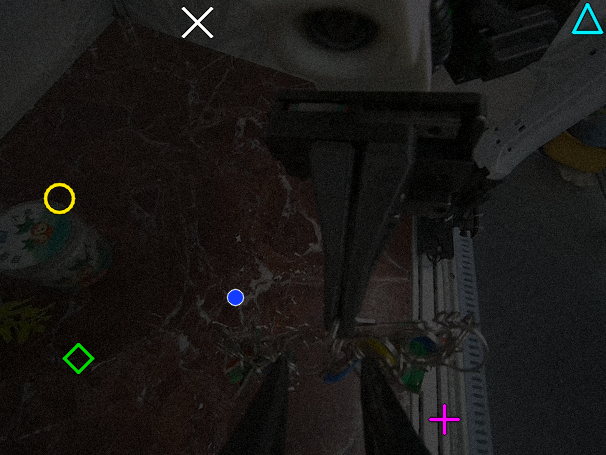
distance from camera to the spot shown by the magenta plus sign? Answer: The camera is 360 mm from the spot shown by the magenta plus sign.
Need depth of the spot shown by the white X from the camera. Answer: Somewhere near 626 mm.
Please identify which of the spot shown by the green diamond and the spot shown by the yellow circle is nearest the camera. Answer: Pretty sure it's the spot shown by the green diamond.
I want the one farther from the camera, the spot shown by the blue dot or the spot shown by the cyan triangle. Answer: Farther: the spot shown by the blue dot
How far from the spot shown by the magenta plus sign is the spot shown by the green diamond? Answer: Approximately 500 mm.
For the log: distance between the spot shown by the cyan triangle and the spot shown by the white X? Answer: Just about 718 mm.
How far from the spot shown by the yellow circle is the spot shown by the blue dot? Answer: My estimate is 302 mm.
